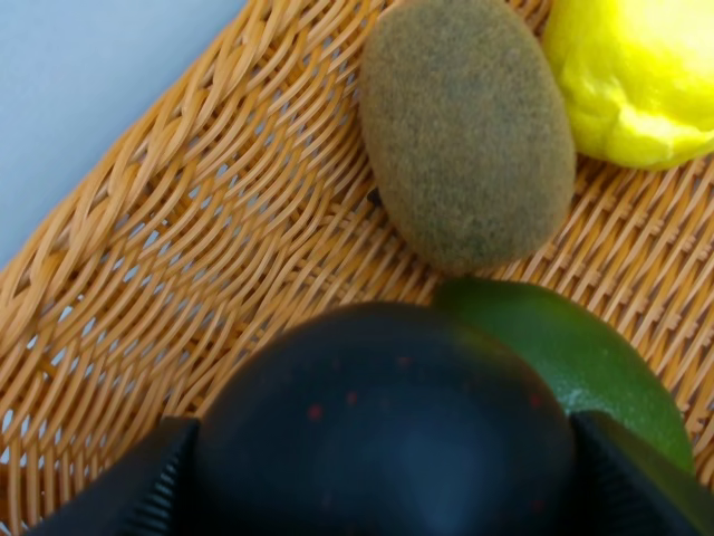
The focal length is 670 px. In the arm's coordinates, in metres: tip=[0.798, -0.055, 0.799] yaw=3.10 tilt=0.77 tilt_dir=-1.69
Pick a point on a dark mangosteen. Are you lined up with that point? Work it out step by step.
Dark mangosteen: pixel (385, 419)
Going straight down, the gripper lands at: (381, 437)
Offset right in the image ≈ -0.004 m
Offset up in the image ≈ -0.003 m
Image right, in the arm's axes = (cos(yaw), sin(yaw)) = (cos(3.10), sin(3.10)) = (-0.999, 0.042)
Image up, in the arm's axes = (-sin(yaw), cos(yaw)) = (-0.042, -0.999)
Move = offset right × image right + offset up × image up = -0.004 × (-0.999, 0.042) + (-0.003) × (-0.042, -0.999) = (0.004, 0.003) m
New position = tip + move = (0.798, -0.055) + (0.004, 0.003) = (0.802, -0.052) m
Distance to move = √(0.004² + 0.003²) = 0.005 m
Lined up (within 0.02 m)? 0.005 < 0.02, so yes
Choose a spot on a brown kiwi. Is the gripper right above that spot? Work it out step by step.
Brown kiwi: pixel (468, 127)
Going straight down, the gripper lands at: (381, 437)
Offset right in the image ≈ 0.024 m
Offset up in the image ≈ 0.076 m
Image right, in the arm's axes = (cos(yaw), sin(yaw)) = (cos(3.10), sin(3.10)) = (-0.999, 0.042)
Image up, in the arm's axes = (-sin(yaw), cos(yaw)) = (-0.042, -0.999)
Move = offset right × image right + offset up × image up = 0.024 × (-0.999, 0.042) + 0.076 × (-0.042, -0.999) = (-0.027, -0.075) m
New position = tip + move = (0.798, -0.055) + (-0.027, -0.075) = (0.771, -0.130) m
Distance to move = √((-0.027)² + (-0.075)²) = 0.080 m
Lined up (within 0.02 m)? 0.080 ≥ 0.02, so no
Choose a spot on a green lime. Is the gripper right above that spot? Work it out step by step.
Green lime: pixel (580, 357)
Going straight down, the gripper lands at: (381, 437)
Offset right in the image ≈ 0.042 m
Offset up in the image ≈ 0.018 m
Image right, in the arm's axes = (cos(yaw), sin(yaw)) = (cos(3.10), sin(3.10)) = (-0.999, 0.042)
Image up, in the arm's axes = (-sin(yaw), cos(yaw)) = (-0.042, -0.999)
Move = offset right × image right + offset up × image up = 0.042 × (-0.999, 0.042) + 0.018 × (-0.042, -0.999) = (-0.043, -0.016) m
New position = tip + move = (0.798, -0.055) + (-0.043, -0.016) = (0.755, -0.071) m
Distance to move = √((-0.043)² + (-0.016)²) = 0.046 m
Lined up (within 0.02 m)? 0.046 ≥ 0.02, so no
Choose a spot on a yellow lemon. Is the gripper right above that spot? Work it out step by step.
Yellow lemon: pixel (636, 78)
Going straight down, the gripper lands at: (381, 437)
Offset right in the image ≈ 0.067 m
Offset up in the image ≈ 0.091 m
Image right, in the arm's axes = (cos(yaw), sin(yaw)) = (cos(3.10), sin(3.10)) = (-0.999, 0.042)
Image up, in the arm's axes = (-sin(yaw), cos(yaw)) = (-0.042, -0.999)
Move = offset right × image right + offset up × image up = 0.067 × (-0.999, 0.042) + 0.091 × (-0.042, -0.999) = (-0.071, -0.088) m
New position = tip + move = (0.798, -0.055) + (-0.071, -0.088) = (0.727, -0.143) m
Distance to move = √((-0.071)² + (-0.088)²) = 0.113 m
Lined up (within 0.02 m)? 0.113 ≥ 0.02, so no
